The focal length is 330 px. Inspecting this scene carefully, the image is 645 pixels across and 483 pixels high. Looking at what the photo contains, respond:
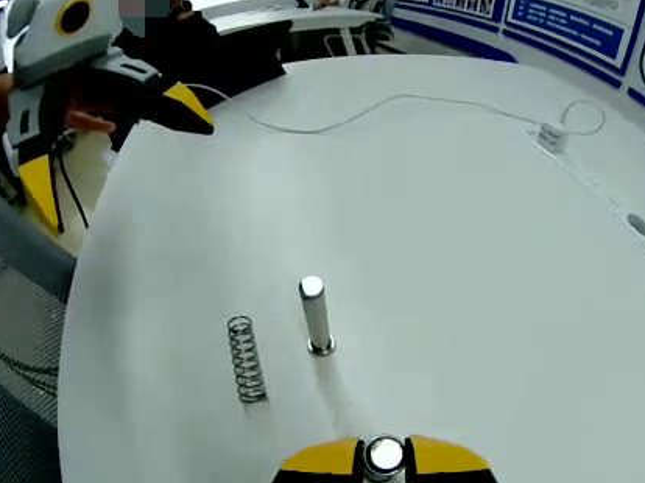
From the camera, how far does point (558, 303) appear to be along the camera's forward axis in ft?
0.63

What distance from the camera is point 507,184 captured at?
11.85 inches

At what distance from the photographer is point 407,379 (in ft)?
0.55

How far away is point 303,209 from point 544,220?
224 millimetres

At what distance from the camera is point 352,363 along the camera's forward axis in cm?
17.9

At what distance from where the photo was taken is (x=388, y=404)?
15.9 centimetres

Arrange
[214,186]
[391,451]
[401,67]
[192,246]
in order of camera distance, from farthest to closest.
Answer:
[401,67], [214,186], [192,246], [391,451]

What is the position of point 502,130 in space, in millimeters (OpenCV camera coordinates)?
(246, -169, 402)

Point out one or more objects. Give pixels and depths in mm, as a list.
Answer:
- sprung pin [382,457]: 101 mm

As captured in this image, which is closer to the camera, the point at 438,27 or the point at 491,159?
the point at 491,159

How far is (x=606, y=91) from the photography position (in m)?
1.37

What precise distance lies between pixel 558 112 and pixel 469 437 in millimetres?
637

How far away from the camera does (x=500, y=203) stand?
0.28m

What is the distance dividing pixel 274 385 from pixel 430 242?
0.16 m

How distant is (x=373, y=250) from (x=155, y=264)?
0.592ft

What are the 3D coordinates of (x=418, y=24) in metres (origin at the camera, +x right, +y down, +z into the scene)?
(0.969, -2.650, 3.200)

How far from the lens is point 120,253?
26.8cm

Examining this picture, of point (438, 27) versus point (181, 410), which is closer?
point (181, 410)
